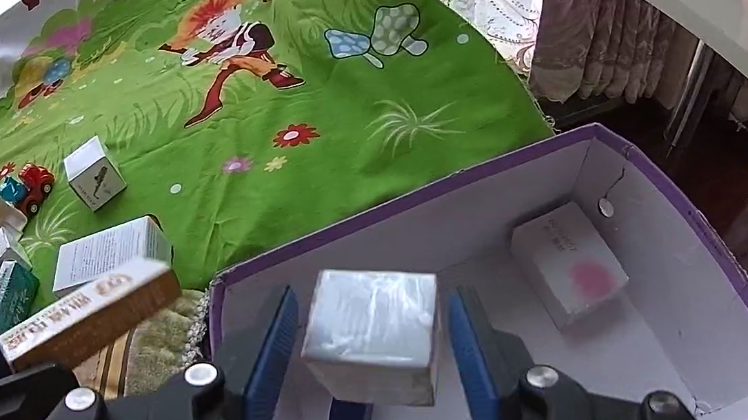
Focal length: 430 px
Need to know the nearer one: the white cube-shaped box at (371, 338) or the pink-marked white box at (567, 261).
I'd say the white cube-shaped box.

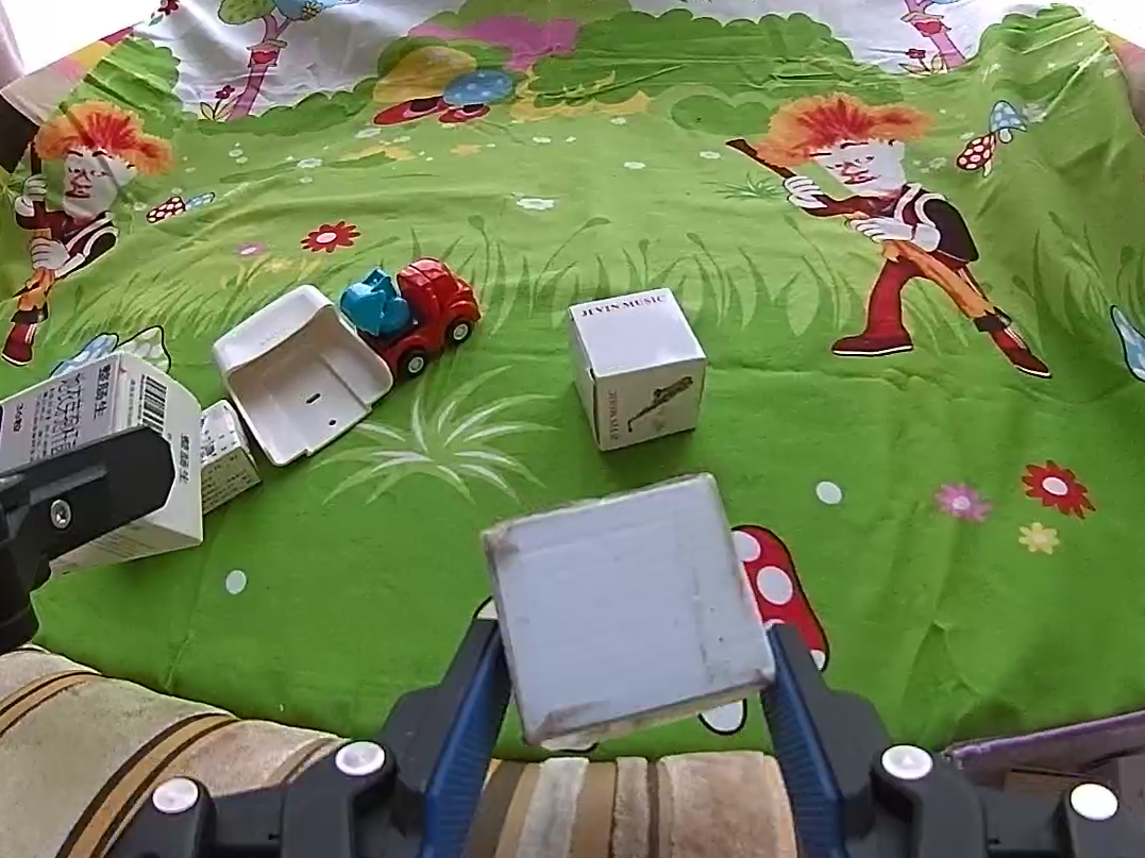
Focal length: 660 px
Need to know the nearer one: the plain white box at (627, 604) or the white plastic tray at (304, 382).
I'd say the plain white box.

